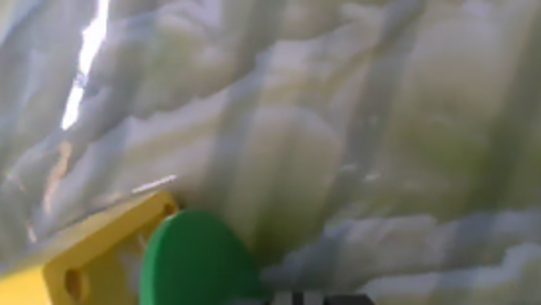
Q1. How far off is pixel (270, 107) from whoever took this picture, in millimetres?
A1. The depth is 274mm.

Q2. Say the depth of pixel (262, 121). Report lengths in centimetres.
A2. About 27.6cm from the camera.

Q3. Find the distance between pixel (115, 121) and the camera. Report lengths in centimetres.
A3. Estimated at 29.4cm.

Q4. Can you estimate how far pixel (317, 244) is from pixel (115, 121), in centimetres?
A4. The distance is about 7.8cm.

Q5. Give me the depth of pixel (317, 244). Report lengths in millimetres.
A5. 281mm.

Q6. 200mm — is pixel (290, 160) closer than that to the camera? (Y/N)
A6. N.

